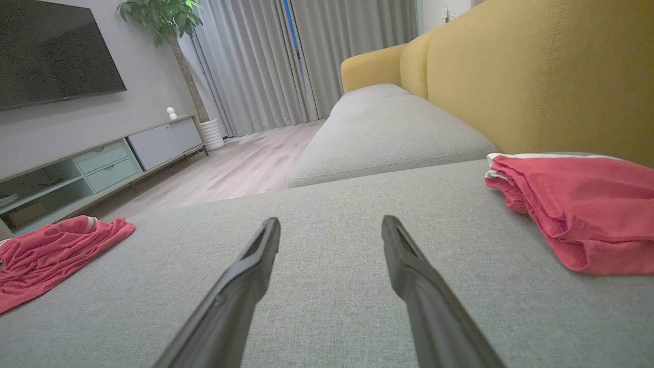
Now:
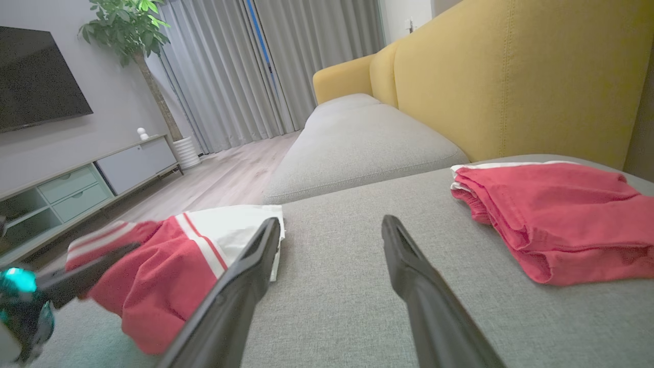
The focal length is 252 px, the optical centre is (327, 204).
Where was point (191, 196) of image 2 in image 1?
[214, 176]
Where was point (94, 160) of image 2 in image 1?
[125, 136]
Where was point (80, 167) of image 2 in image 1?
[113, 141]
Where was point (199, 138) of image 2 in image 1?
[225, 121]
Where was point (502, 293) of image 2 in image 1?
[535, 278]
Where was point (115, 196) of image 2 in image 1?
[144, 172]
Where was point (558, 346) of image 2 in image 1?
[590, 330]
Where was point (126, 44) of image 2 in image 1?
[161, 24]
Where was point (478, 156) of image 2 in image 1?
[512, 150]
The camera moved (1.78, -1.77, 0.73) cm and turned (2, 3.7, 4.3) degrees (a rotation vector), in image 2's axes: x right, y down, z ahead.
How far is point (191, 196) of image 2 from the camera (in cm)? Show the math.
In image 1: (214, 176)
Lens distortion: small
With the camera's turn undone = (214, 176) rotated by (-2, -3.7, -4.3) degrees = (193, 194)
Disparity in x = 193 − 191 = 2 px, too small to triangulate
Depth ≈ 211.1 cm
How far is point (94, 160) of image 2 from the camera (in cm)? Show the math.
In image 1: (125, 136)
Lens distortion: too large to triangulate
Depth ≈ 194.3 cm
